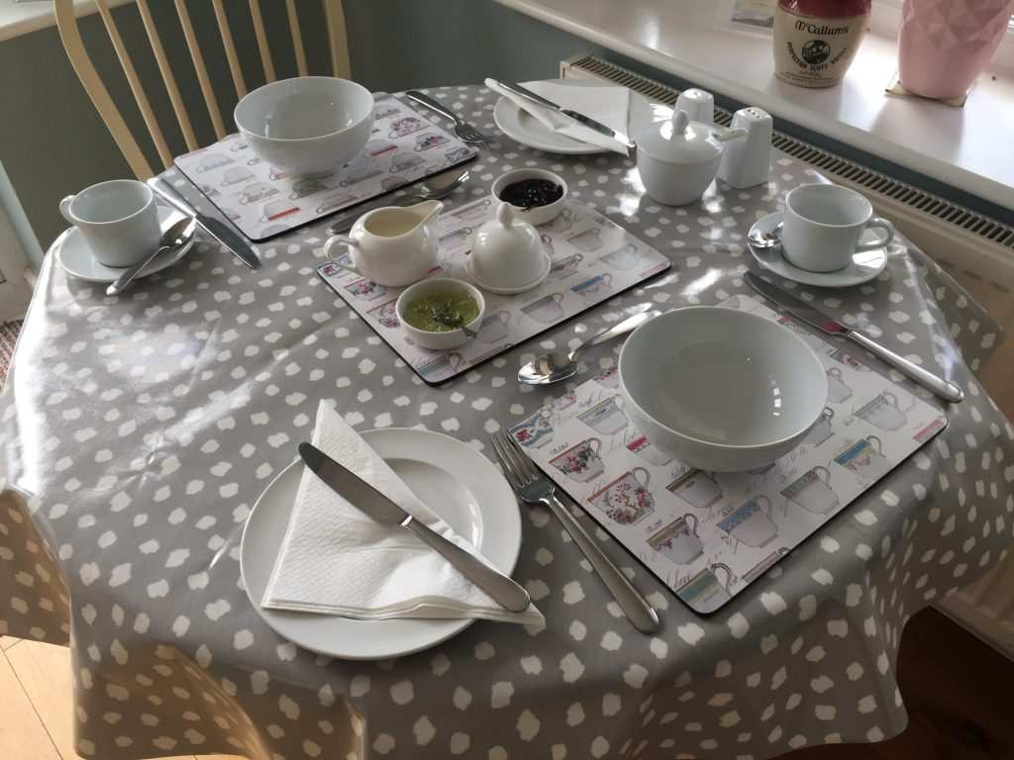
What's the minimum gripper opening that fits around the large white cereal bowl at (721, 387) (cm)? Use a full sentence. The physical width of the large white cereal bowl at (721, 387) comes out to 16.2 centimeters.
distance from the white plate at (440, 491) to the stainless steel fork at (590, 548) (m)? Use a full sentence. The estimated distance from the stainless steel fork at (590, 548) to the white plate at (440, 491) is 0.122 meters.
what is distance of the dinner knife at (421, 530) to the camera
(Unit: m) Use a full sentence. Relative to the camera, the dinner knife at (421, 530) sits at a depth of 0.839 meters.
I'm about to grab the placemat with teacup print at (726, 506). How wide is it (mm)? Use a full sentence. Measured across, the placemat with teacup print at (726, 506) comes to 288 millimeters.
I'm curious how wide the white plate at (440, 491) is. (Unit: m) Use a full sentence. The physical width of the white plate at (440, 491) comes out to 0.200 meters.
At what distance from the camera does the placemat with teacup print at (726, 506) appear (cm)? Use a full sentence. The distance between the lens and the placemat with teacup print at (726, 506) is 86.7 centimeters.
